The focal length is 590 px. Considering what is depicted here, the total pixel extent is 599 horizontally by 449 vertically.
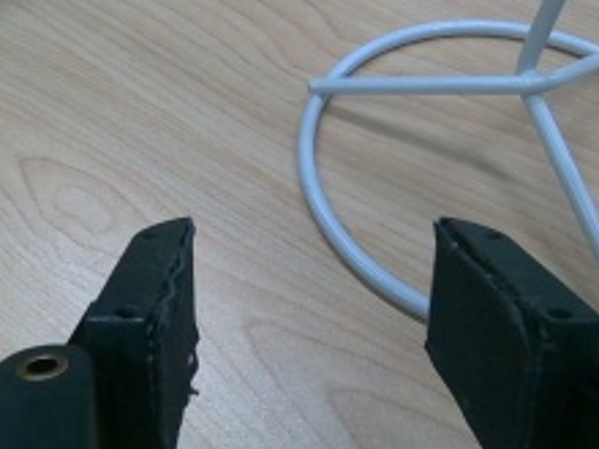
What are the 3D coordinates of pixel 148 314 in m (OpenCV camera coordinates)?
(-0.018, 0.011, 0.070)

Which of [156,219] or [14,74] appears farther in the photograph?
[14,74]

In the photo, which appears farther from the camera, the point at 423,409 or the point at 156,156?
the point at 156,156

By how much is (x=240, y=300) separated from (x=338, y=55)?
0.363ft

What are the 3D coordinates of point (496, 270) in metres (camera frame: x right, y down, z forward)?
(0.028, 0.007, 0.085)

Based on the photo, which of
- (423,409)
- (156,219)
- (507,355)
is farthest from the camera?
(156,219)

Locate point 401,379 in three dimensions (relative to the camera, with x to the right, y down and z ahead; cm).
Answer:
(2.6, 4.0, 15.4)

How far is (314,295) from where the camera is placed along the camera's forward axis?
0.167 meters

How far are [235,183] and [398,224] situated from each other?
0.053m

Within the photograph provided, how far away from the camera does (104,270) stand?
170 mm

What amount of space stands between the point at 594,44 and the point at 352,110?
0.320ft

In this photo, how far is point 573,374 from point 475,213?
0.382ft

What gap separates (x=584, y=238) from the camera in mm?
181

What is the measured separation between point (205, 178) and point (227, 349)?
0.060 m

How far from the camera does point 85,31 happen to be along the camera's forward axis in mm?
235

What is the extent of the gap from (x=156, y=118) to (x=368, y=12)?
101mm

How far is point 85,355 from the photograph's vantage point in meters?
0.068

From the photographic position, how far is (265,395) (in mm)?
150

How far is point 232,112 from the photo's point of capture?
20.9 centimetres

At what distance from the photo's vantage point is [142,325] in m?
0.069

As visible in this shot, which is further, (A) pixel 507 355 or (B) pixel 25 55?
(B) pixel 25 55

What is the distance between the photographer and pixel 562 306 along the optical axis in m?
0.075

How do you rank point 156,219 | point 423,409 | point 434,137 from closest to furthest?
point 423,409
point 156,219
point 434,137
